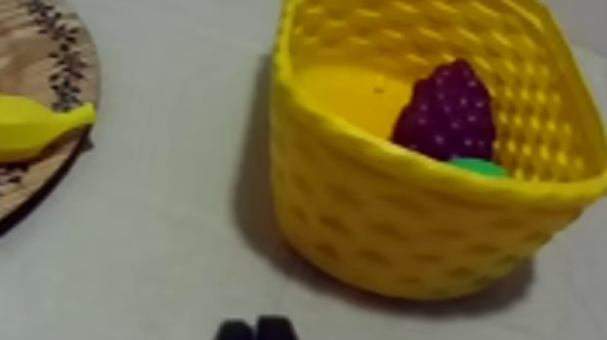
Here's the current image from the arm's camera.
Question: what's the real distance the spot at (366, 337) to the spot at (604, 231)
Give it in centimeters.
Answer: Approx. 20 centimeters

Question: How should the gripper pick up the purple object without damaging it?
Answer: Grip it gently around the middle.

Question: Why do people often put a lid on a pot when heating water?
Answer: A lid keeps the heat in, so the water boils faster.

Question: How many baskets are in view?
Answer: One.

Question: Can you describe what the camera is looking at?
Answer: A yellow woven-look basket sits on a pale surface with a bunch of purple toy grapes and something green inside. To the left is part of a round, patterned plate or board with a yellow object on it that looks like a toy banana. Two dark gripper tips show at the bottom edge.

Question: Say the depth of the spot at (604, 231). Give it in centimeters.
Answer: Approx. 42 centimeters

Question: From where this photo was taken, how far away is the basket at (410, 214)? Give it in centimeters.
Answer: Approx. 27 centimeters

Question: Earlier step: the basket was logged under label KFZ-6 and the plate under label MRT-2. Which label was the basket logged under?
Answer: KFZ-6.

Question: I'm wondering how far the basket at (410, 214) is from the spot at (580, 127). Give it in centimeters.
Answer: Approx. 14 centimeters

